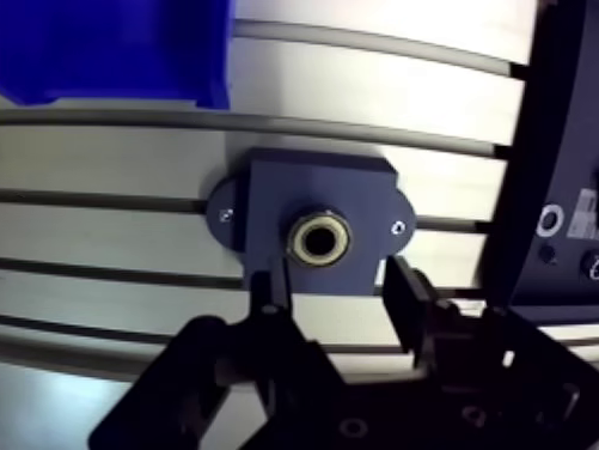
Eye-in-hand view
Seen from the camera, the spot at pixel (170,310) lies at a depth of 28.4 centimetres.
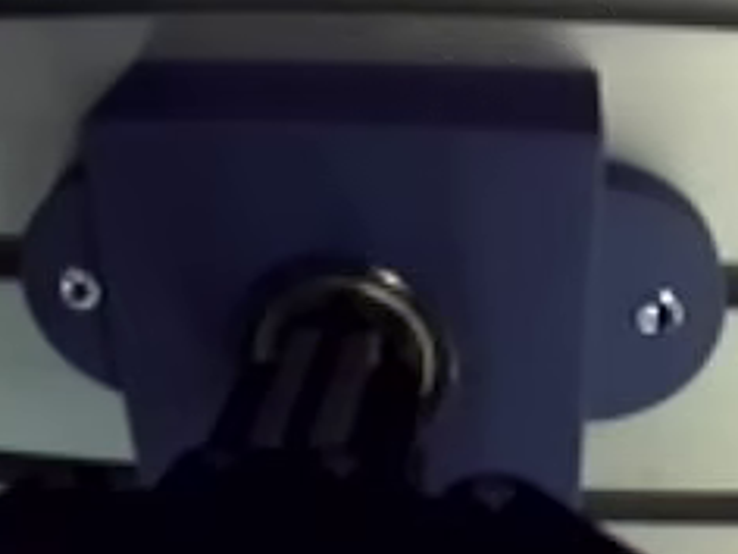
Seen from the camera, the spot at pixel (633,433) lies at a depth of 21.3 centimetres.
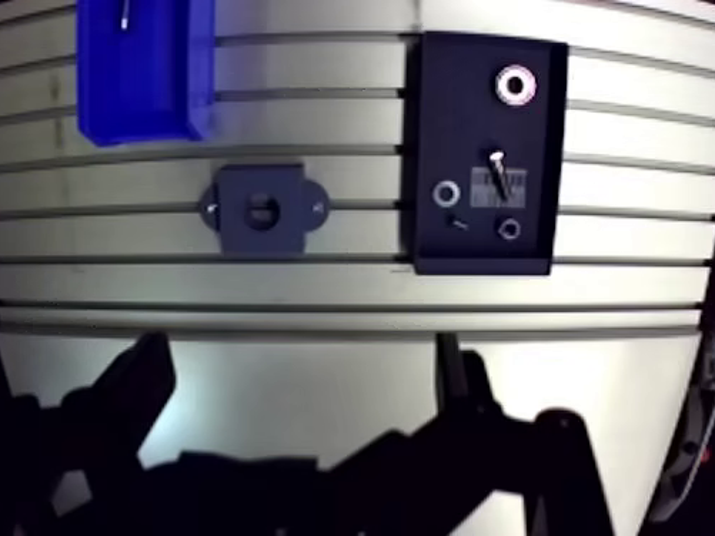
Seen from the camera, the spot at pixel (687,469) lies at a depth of 55.6 centimetres.
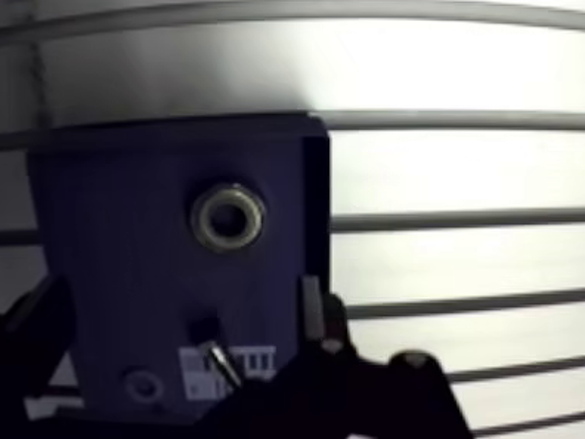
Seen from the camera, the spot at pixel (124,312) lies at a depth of 27.5 centimetres.
